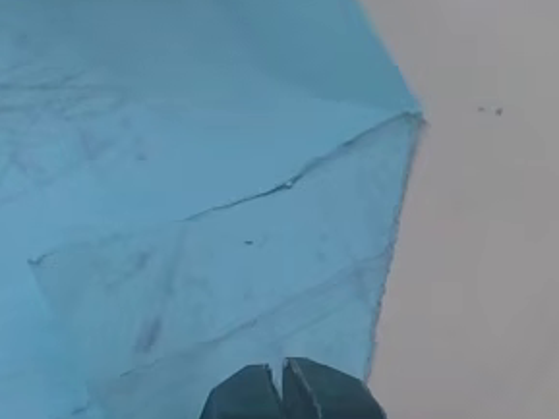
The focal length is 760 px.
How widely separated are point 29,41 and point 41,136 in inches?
0.88

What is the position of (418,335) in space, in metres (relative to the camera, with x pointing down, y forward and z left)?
(0.021, 0.124, -0.022)

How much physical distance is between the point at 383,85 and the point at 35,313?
0.270 ft

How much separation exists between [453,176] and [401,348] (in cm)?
3.9

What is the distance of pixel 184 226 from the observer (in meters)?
0.12

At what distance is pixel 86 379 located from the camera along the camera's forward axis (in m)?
0.10

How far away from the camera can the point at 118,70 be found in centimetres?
13.7

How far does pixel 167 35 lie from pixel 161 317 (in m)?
0.06

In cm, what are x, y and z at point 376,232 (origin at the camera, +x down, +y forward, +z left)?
(0.4, 12.8, -1.6)

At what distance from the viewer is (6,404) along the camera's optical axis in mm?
94

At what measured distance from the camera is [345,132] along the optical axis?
14.0cm

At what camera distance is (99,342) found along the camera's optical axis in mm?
101

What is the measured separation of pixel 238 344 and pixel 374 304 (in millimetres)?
26

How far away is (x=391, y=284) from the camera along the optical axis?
12.8 centimetres

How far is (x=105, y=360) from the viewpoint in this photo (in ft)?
0.33

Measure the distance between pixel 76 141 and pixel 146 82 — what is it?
1.9 cm

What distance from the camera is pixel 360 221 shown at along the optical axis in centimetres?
12.8

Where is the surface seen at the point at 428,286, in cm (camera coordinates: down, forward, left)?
(1.3, 13.0, -2.5)
